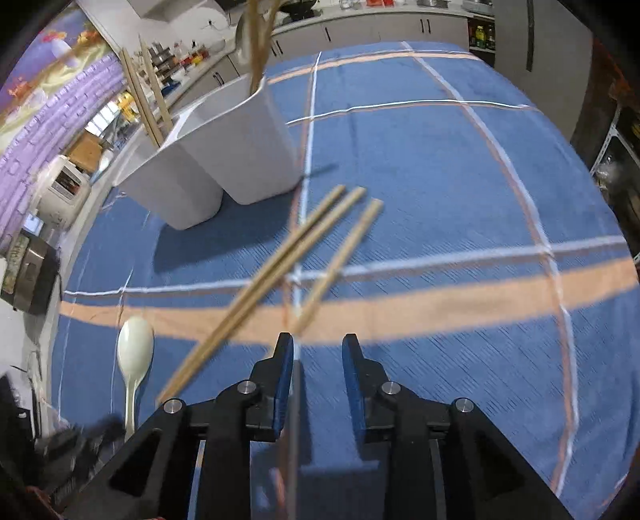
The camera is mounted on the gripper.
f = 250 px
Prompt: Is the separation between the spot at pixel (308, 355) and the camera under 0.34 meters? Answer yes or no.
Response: Yes

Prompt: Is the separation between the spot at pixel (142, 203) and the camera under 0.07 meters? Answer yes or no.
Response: No

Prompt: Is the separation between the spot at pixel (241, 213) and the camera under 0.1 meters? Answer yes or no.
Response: No

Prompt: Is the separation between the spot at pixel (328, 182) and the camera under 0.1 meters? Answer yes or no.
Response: No

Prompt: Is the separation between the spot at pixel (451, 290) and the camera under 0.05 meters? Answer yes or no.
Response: No

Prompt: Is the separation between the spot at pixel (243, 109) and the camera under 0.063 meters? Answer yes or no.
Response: No

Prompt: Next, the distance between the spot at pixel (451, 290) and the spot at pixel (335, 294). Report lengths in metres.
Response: 0.069 meters

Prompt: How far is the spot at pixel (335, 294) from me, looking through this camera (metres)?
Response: 0.146 meters

